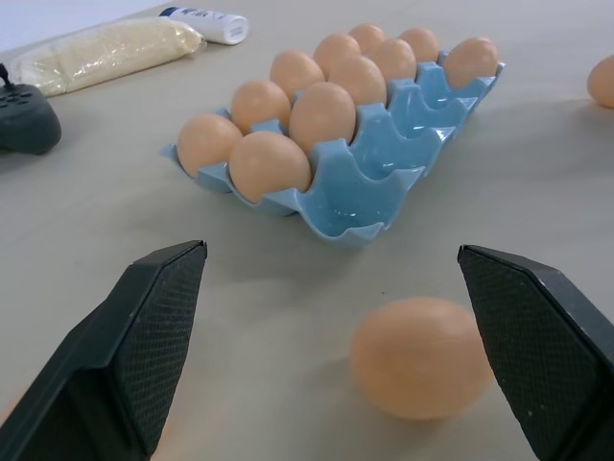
the surface at (491, 314) vs the surface at (317, 129) closest = The surface at (491, 314).
the surface at (92, 316) observed depth = 64 millimeters.
the surface at (376, 105) depth from viewpoint = 228 millimeters.
the surface at (44, 130) z-depth = 288 millimeters.
the surface at (182, 337) depth (from camera) = 84 millimeters.
the surface at (206, 171) distance from viewpoint = 202 millimeters.
measured distance the surface at (206, 171) to the surface at (491, 314) = 159 millimeters.
the surface at (182, 337) to the surface at (44, 130) dist = 287 millimeters.
